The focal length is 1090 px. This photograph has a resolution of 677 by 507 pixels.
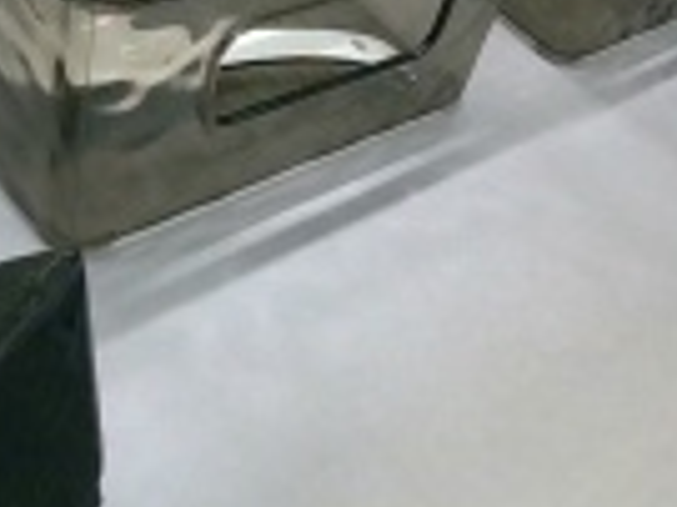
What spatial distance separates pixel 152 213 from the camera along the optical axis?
0.281 metres

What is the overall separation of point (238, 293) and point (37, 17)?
0.084 m

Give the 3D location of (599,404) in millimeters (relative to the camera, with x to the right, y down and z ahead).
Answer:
(68, 39, 280)

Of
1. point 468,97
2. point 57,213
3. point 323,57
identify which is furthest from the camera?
point 468,97

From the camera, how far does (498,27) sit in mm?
393

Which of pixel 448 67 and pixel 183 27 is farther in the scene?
pixel 448 67

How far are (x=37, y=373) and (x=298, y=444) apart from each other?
165mm

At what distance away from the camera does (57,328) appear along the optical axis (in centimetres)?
9.5

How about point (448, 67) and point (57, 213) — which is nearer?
point (57, 213)

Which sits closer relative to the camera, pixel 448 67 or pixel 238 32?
pixel 238 32

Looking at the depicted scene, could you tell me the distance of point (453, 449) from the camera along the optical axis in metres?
0.260

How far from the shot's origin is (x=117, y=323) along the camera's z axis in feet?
0.861

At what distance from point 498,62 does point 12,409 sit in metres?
0.313

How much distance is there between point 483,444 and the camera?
263 millimetres

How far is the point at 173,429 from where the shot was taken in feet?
0.808

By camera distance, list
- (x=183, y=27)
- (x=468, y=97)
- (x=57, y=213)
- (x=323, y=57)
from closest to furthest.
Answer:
(x=183, y=27)
(x=57, y=213)
(x=323, y=57)
(x=468, y=97)

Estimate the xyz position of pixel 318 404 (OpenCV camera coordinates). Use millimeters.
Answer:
(-4, 36, 260)

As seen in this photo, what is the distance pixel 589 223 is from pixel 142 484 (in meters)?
0.162

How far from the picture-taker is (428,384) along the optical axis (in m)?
0.272

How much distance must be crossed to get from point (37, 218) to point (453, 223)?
115mm

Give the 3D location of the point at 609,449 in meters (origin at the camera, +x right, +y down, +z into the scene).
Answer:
(0.068, 0.049, 0.271)

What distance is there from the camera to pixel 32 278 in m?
0.097

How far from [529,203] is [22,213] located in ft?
0.479
